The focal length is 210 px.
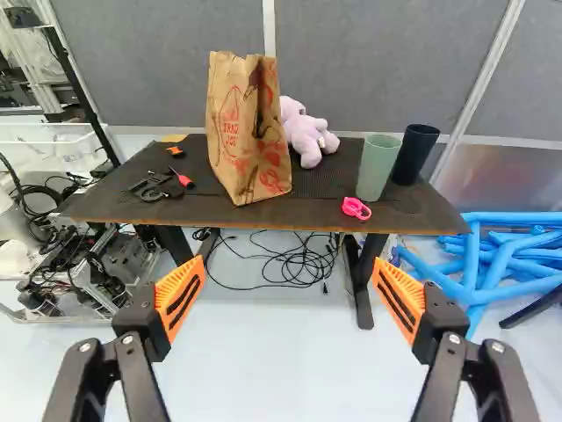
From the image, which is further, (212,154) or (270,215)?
(212,154)

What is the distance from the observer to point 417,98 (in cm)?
87.9

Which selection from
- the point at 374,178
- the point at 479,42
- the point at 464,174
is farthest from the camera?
the point at 464,174

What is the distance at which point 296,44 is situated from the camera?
79.3cm

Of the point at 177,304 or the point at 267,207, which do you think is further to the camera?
the point at 267,207

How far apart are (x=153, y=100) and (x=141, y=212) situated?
72.7 cm

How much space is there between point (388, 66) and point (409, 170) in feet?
1.586

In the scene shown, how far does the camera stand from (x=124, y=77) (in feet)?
3.059

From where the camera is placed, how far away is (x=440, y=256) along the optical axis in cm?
126.7

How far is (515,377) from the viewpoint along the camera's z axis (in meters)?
0.085

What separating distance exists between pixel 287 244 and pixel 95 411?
4.156 feet

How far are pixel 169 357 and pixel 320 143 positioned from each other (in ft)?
3.467

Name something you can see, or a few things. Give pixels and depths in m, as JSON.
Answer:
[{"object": "floor", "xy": [281, 352], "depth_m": 0.885}, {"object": "plush toy", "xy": [307, 139], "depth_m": 0.728}, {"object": "paper bag", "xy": [226, 162], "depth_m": 0.584}, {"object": "tubes", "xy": [505, 265], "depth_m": 1.022}, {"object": "desk", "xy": [302, 214], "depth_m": 0.567}, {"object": "partition panels", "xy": [378, 61], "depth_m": 0.807}]

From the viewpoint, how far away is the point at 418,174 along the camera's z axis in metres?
0.661

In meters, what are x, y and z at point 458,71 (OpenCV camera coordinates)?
(0.671, -0.586, 0.805)

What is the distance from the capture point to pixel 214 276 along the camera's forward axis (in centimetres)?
117.3

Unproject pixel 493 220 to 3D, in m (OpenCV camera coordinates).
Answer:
(1.178, 0.003, 1.187)

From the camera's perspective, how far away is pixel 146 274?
3.602 feet
